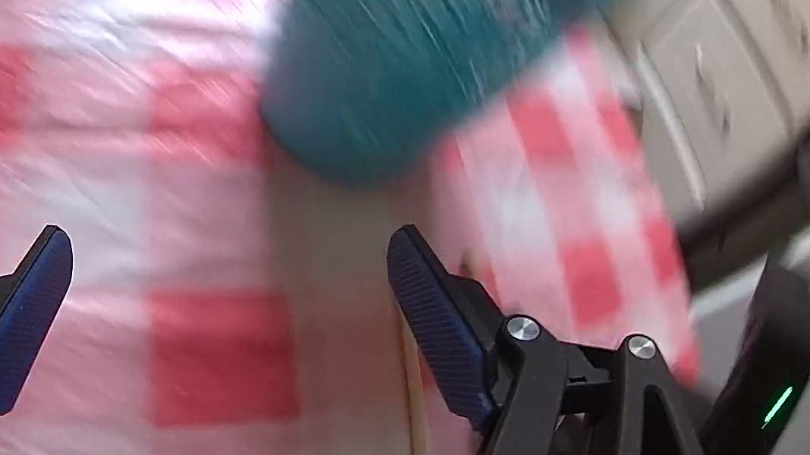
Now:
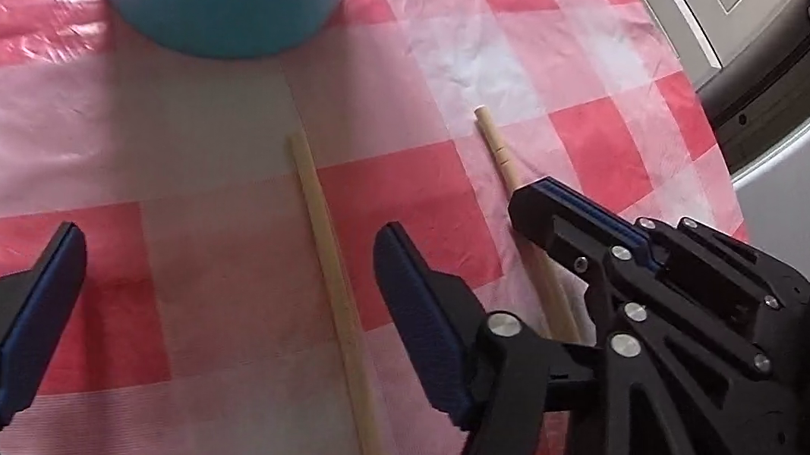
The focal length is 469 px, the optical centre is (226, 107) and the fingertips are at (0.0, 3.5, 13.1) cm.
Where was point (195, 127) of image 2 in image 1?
[327, 236]
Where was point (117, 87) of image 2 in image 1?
[271, 195]
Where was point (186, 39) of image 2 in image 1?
[325, 165]
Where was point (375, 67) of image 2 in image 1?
[446, 200]
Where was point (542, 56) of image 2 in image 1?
[559, 202]
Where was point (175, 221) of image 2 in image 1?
[311, 306]
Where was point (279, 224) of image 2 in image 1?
[378, 315]
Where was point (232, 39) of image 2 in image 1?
[362, 173]
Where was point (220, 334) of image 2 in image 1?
[333, 389]
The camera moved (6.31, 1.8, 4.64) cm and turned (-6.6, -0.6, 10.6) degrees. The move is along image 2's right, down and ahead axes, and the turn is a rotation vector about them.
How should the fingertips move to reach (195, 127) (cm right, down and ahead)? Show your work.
Match in image 1: (327, 236)
Lens distortion: small
With the camera's turn undone = (327, 236) rotated by (6.6, 0.6, -10.6) degrees = (347, 159)
Parallax in x = 347 - 195 = 152 px
Pixels from centre = 347 - 226 = 121 px
Depth = (focal length * move right - pixels from centre * move ahead) / parallax = (469 * 6.31 - 121 * 4.64) / 152 = (2959.39 - 561.44) / 152 = 2397.95 / 152 = 15.8 cm
Right of the camera = (x - centre x) * depth / focal length = (195 - 226) * 15.8 / 469 = -1.0 cm
Down from the camera = (y - centre y) * depth / focal length = (127 - 107) * 15.8 / 469 = 0.7 cm
From the fingertips = (right, down, depth) - fingertips = (-1.0, 0.7, 15.8) - (0.0, 3.5, 13.1) = (-1.0, -2.8, 2.7) cm
Would the fingertips close on that exact spot? no
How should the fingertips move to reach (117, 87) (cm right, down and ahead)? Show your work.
Match in image 1: (271, 195)
Lens distortion: small
With the camera's turn undone = (271, 195) rotated by (6.6, 0.6, -10.6) degrees = (286, 130)
Parallax in x = 286 - 117 = 169 px
Pixels from centre = 286 - 226 = 60 px
Depth = (focal length * move right - pixels from centre * move ahead) / parallax = (469 * 6.31 - 60 * 4.64) / 169 = (2959.39 - 278.4) / 169 = 2680.99 / 169 = 15.9 cm
Right of the camera = (x - centre x) * depth / focal length = (117 - 226) * 15.9 / 469 = -3.7 cm
Down from the camera = (y - centre y) * depth / focal length = (87 - 107) * 15.9 / 469 = -0.7 cm
From the fingertips = (right, down, depth) - fingertips = (-3.7, -0.7, 15.9) - (0.0, 3.5, 13.1) = (-3.7, -4.2, 2.8) cm
Would the fingertips close on that exact spot? no
